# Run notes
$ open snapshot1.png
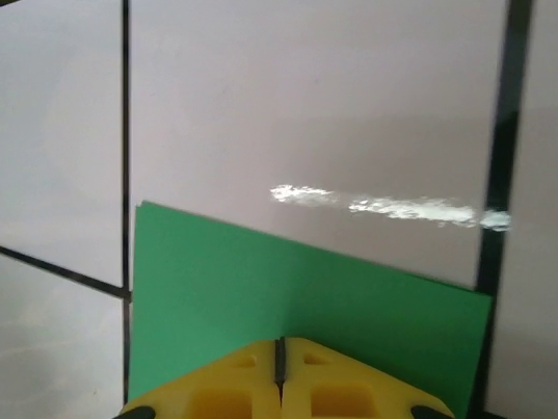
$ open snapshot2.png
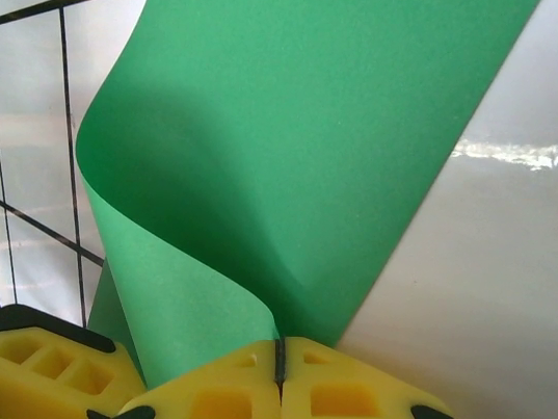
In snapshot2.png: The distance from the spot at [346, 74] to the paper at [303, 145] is 1.7 cm.
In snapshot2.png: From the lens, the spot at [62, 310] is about 20.5 cm away.
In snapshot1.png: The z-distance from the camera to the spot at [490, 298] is 7.2 cm.
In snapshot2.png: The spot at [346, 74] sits 8.0 cm from the camera.
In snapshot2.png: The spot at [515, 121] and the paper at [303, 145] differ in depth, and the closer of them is the spot at [515, 121].
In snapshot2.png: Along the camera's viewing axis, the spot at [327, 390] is 7.0 cm out.
